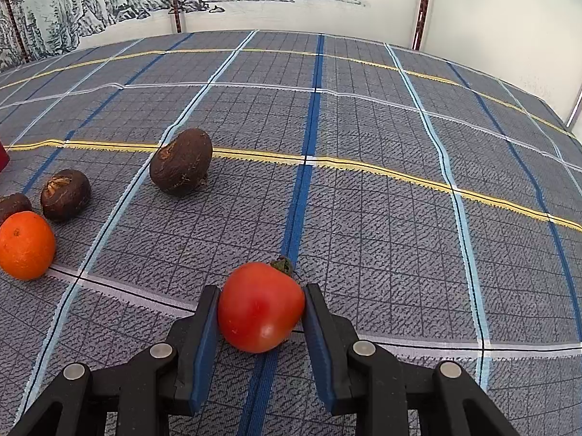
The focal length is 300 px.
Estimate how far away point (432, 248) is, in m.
0.140
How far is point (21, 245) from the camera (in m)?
0.117
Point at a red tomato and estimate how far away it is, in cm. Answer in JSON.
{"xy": [260, 307], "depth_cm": 9.7}
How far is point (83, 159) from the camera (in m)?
0.198
